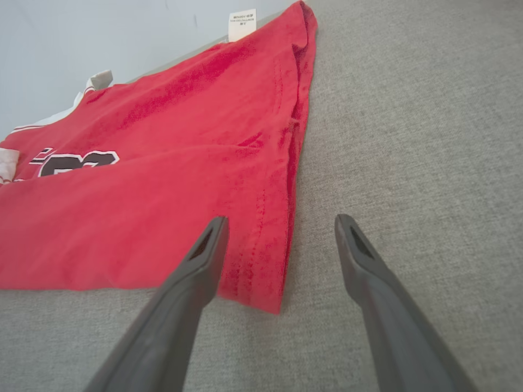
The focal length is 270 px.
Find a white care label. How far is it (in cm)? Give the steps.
Position in the image: (243, 19)
Edges: (229, 25), (256, 24)
Apparent size = sqrt((256 - 229)^2 + (25 - 24)^2) = 27 px
Physical size ≈ 2.5 cm
Distance from the camera = focal length * physical size / apparent size = 270 * 2.5 / 27 = 25.0 cm
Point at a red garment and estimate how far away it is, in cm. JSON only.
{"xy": [188, 135], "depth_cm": 19.3}
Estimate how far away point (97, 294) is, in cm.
14.7
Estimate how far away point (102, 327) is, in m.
0.14
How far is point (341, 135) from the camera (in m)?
0.15
